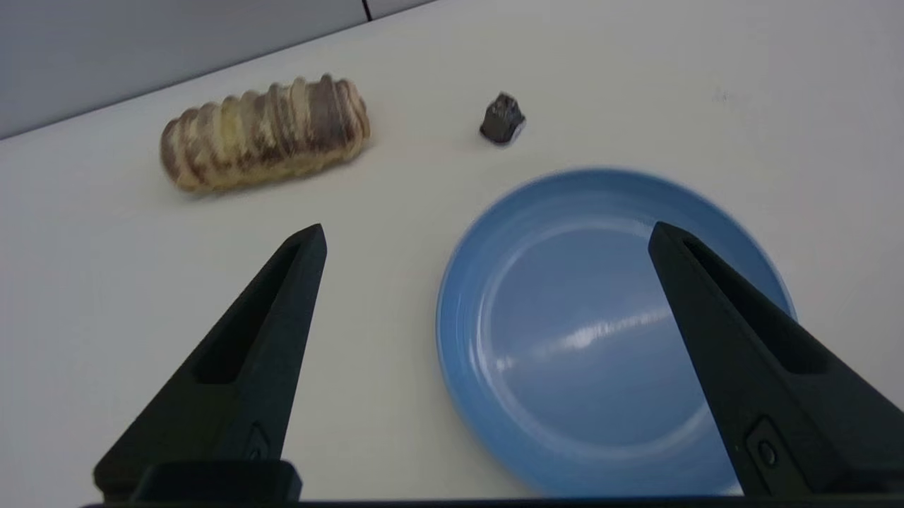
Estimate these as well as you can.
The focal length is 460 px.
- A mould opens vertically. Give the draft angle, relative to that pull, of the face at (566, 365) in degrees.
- Approximately 88°
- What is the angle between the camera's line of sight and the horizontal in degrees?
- Approximately 66°
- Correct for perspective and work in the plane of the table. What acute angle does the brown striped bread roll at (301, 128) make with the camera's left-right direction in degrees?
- Approximately 13°
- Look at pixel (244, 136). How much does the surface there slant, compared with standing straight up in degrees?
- Approximately 69°
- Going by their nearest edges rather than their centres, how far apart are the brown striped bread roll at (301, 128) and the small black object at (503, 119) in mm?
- Approximately 83 mm
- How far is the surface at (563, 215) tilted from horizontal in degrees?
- Approximately 25°
